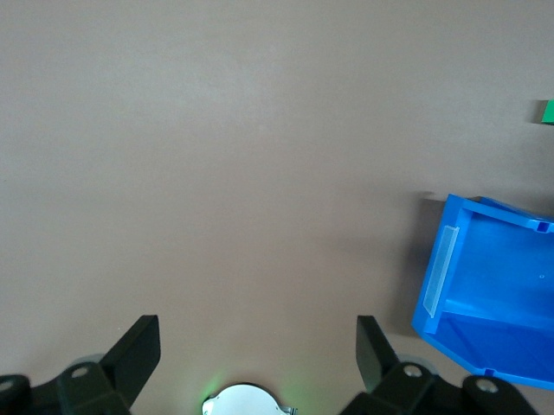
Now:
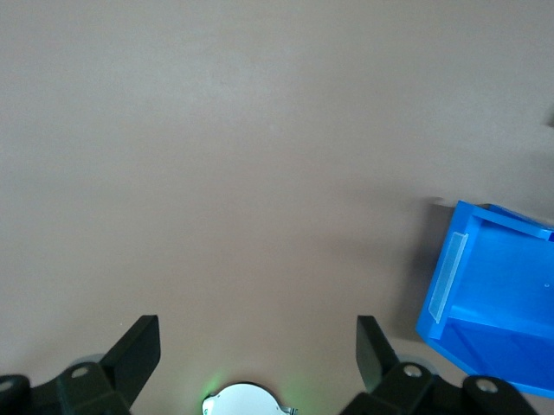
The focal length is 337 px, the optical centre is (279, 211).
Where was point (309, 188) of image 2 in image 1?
[300, 187]
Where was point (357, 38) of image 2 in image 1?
[342, 36]
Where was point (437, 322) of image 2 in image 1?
[432, 316]
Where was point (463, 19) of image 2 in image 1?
[446, 13]
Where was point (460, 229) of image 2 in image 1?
[451, 222]
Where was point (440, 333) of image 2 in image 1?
[435, 327]
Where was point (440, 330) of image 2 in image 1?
[435, 325]
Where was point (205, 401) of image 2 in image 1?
[205, 403]
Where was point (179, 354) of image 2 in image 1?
[178, 356]
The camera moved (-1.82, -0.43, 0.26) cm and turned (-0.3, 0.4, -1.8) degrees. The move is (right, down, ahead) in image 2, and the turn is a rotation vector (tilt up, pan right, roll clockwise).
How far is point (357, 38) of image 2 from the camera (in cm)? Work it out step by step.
Match in image 1: (342, 36)
Lens distortion: small
With the camera's turn undone = (342, 36) rotated by (0.3, -0.4, 1.8) degrees = (345, 36)
Parallax in x = 345 - 357 = -12 px
Pixels from centre = 345 - 279 = 66 px
Depth = (focal length * move right - pixels from centre * move ahead) / parallax = (337 * (-1.82) - 66 * 0.26) / (-12) = (-613.34 - 17.16) / (-12) = -630.5 / (-12) = 52.5 cm
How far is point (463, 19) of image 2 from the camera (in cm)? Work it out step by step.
Match in image 1: (446, 13)
Lens distortion: small
With the camera's turn undone = (446, 13) rotated by (0.3, -0.4, 1.8) degrees = (450, 17)
Parallax in x = 450 - 463 = -13 px
Pixels from centre = 450 - 279 = 171 px
Depth = (focal length * move right - pixels from centre * move ahead) / parallax = (337 * (-1.82) - 171 * 0.26) / (-13) = (-613.34 - 44.46) / (-13) = -657.8 / (-13) = 50.6 cm
